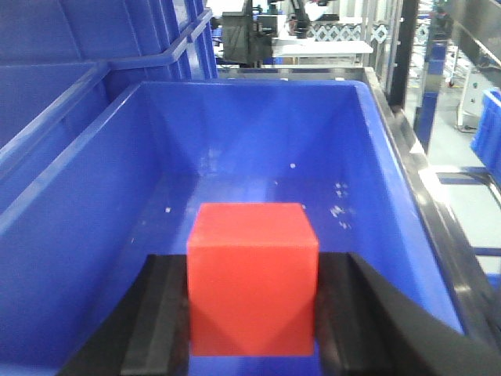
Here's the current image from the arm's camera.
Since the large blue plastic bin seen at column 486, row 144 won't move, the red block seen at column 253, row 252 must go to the right in the image to meet it.
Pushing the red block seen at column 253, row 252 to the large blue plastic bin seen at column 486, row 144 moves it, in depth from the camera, farther
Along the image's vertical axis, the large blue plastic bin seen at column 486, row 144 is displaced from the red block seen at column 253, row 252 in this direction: up.
